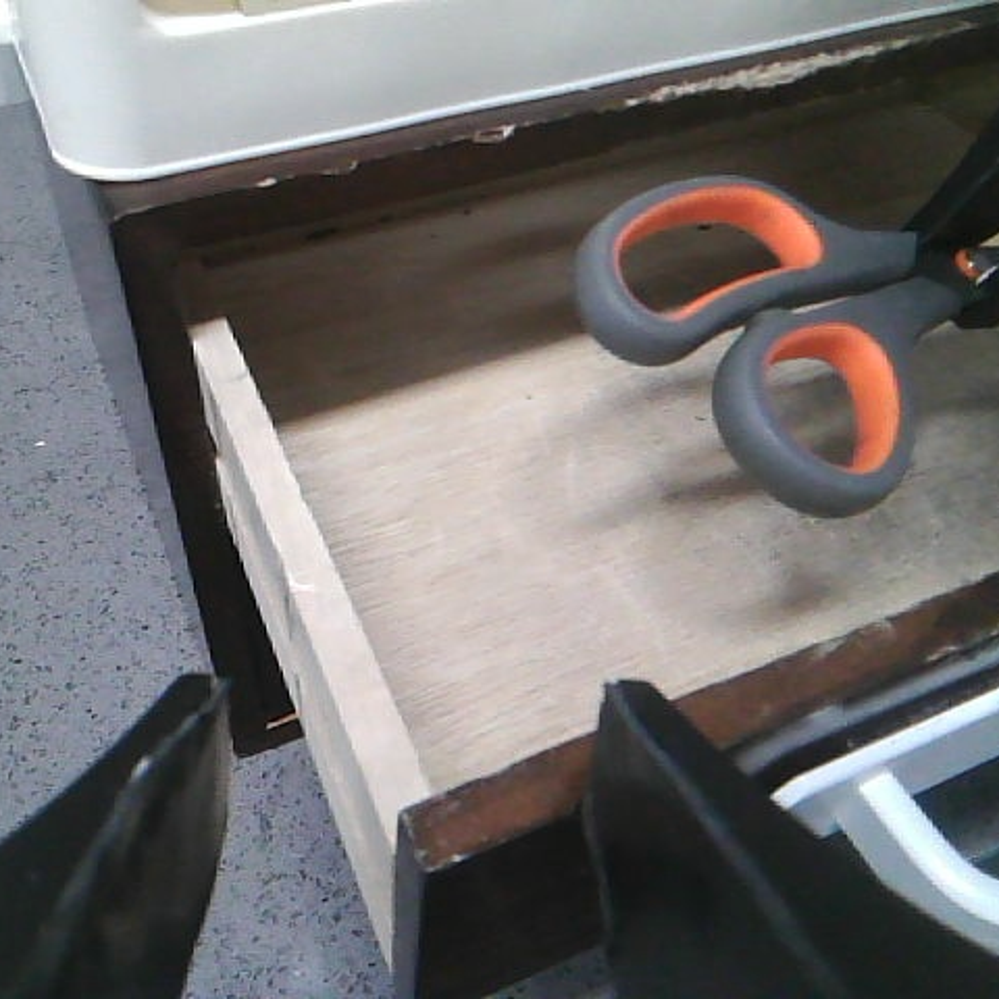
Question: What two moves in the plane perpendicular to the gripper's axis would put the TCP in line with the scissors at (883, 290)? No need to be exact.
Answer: 0.11 m right; 0.03 m up

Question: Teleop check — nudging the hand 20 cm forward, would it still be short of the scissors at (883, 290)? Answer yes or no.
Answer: No

